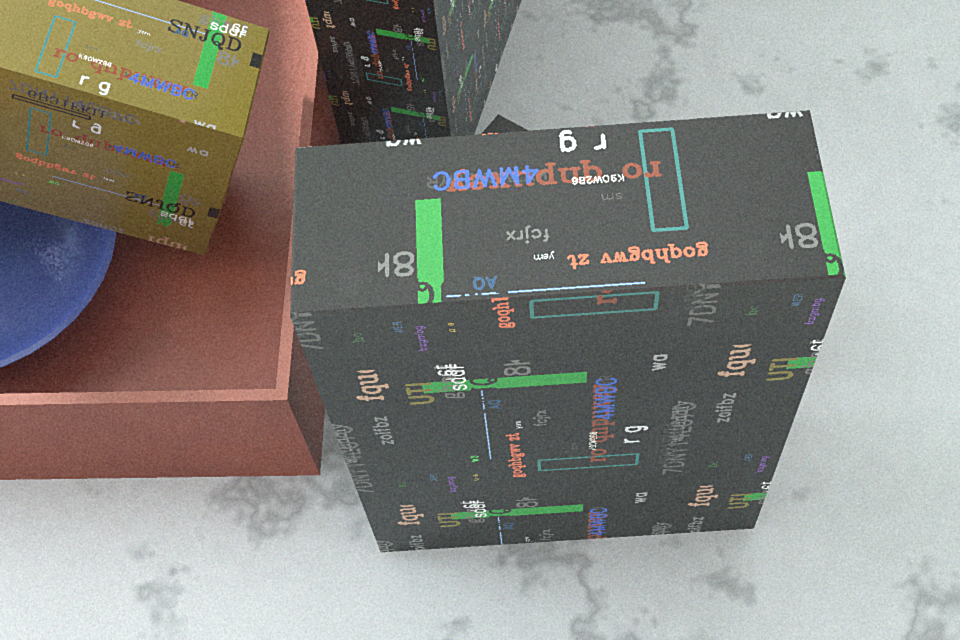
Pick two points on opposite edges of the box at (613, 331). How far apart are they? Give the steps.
Actual size ≈ 15.4 cm
Edges: (305, 354), (831, 315)
Size in pixels = √((831 − 305)² + (354 − 315)²) = 527 px
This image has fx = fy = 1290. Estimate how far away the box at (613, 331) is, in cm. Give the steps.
Distance from the camera = focal length × actual size ÷ size in pixels = 1290 × 15.4 ÷ 527 = 37.7 cm
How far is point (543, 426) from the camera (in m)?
0.432
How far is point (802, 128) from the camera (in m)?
0.380
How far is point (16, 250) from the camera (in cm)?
61.1
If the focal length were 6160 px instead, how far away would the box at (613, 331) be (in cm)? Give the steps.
Distance from the camera = focal length × actual size ÷ size in pixels = 6160 × 15.4 ÷ 527 = 180.0 cm
